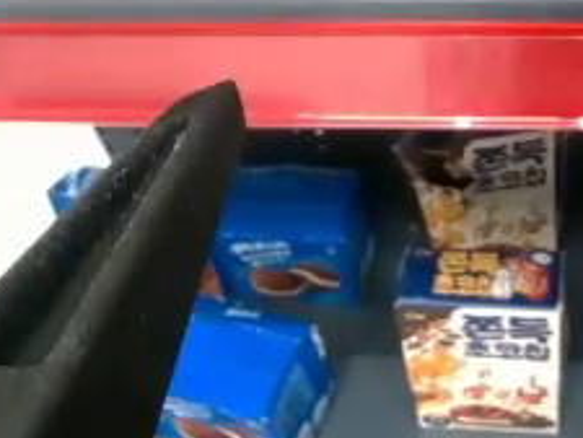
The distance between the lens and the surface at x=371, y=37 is 313 mm.
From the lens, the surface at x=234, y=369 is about 640 mm away.
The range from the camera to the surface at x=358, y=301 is 751 mm.
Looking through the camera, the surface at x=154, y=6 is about 342 mm away.
